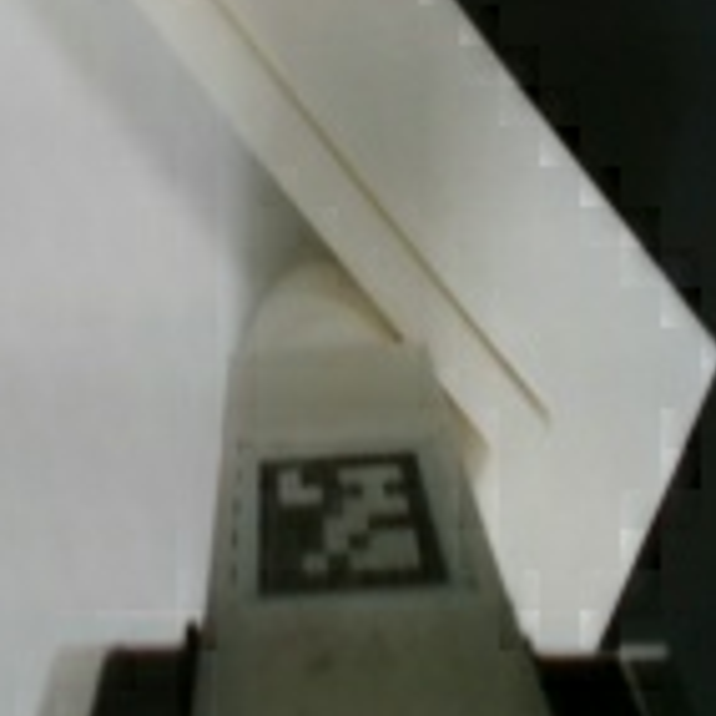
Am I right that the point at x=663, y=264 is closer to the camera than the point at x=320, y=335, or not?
no

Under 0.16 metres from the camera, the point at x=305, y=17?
yes

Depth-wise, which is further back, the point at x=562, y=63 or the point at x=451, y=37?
the point at x=562, y=63

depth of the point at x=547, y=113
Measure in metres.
0.150 metres

